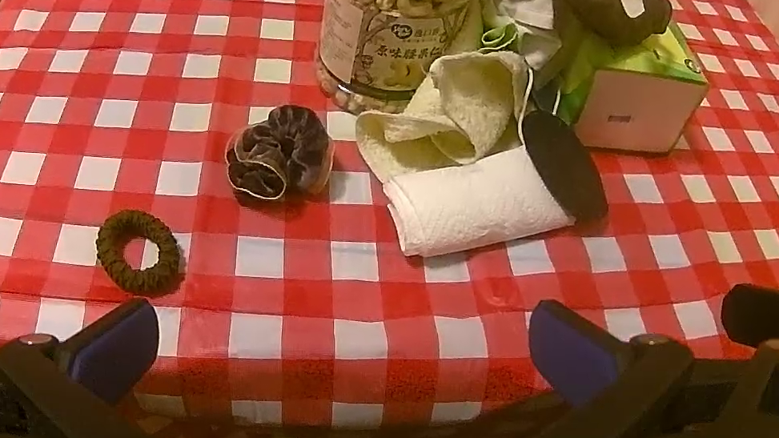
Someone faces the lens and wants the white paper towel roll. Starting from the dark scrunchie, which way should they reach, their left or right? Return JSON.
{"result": "left"}
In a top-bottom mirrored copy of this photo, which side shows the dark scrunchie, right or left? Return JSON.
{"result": "left"}
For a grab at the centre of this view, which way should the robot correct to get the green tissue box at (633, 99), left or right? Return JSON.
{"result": "right"}
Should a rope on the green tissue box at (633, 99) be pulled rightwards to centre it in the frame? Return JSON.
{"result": "no"}
